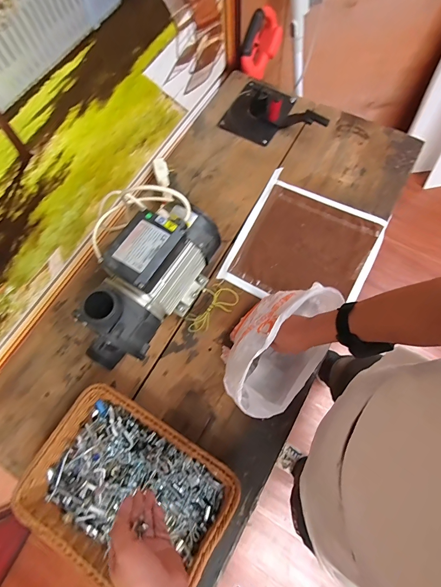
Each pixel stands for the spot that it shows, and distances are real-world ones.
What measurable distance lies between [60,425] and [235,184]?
0.670 m

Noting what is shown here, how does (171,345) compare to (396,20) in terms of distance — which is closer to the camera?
(171,345)

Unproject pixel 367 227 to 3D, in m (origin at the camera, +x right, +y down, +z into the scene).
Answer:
(0.358, -0.161, 0.769)

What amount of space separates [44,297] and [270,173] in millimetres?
635

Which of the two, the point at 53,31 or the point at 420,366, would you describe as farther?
the point at 53,31

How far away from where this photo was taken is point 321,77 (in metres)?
1.294

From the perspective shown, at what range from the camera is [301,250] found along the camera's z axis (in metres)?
0.763

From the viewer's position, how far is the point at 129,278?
1.684ft

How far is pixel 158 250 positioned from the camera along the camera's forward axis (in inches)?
20.24

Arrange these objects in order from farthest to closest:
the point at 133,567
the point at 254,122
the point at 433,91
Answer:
the point at 433,91 > the point at 254,122 > the point at 133,567

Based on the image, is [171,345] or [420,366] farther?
[171,345]

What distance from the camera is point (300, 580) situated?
119.5cm

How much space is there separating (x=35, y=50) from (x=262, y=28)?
2.470 ft

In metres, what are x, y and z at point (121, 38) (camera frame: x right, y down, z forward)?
(-0.180, -0.467, 0.578)

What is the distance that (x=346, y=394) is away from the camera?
0.594 m

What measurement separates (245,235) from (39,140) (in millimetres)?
450

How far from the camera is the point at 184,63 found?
2.499ft

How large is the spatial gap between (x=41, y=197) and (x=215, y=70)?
619 mm

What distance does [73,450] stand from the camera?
2.007 ft

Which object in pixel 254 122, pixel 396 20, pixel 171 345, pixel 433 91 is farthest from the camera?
pixel 433 91

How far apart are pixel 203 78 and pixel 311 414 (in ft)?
4.138

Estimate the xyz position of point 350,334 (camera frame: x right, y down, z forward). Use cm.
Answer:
(20.1, 6.4, 49.3)

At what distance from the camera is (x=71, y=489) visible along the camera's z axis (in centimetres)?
59.5
